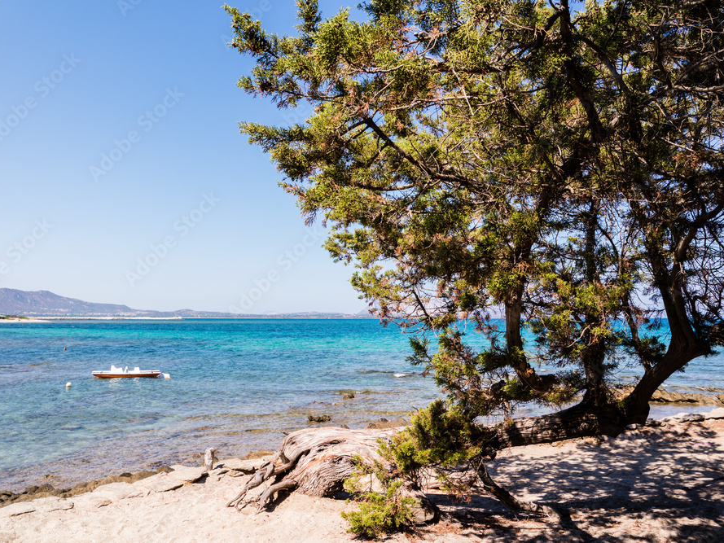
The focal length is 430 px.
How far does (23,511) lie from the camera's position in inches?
264

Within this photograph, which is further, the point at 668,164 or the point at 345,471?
the point at 345,471

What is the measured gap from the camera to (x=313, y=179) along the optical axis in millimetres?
5174

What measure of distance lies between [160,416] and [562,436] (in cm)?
1329

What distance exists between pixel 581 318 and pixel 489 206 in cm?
150

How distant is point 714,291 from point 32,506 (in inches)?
389

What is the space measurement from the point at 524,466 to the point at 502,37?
7.82 meters

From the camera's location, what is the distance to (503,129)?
469 centimetres

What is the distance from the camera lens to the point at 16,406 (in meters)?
15.1

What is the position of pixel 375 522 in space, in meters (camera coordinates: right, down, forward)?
(0.16, 3.04, 5.17)

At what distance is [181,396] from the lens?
17.7 m

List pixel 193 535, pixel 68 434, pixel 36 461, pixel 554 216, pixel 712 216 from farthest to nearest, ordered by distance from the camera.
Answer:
pixel 68 434, pixel 36 461, pixel 193 535, pixel 554 216, pixel 712 216

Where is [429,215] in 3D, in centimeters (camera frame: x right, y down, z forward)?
(68, -57, 432)

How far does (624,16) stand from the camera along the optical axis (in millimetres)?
4134

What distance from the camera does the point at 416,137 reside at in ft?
16.7

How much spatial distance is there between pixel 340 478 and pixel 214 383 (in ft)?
53.1

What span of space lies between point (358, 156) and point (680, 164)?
130 inches

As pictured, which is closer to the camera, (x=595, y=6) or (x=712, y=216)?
(x=712, y=216)

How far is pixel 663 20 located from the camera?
12.2 feet

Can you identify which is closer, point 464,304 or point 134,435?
point 464,304

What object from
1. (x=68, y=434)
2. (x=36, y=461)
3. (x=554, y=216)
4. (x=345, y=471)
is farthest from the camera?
(x=68, y=434)

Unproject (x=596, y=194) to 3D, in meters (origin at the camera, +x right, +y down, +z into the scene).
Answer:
(2.42, -0.80, 4.45)

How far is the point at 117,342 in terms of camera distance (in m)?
53.0
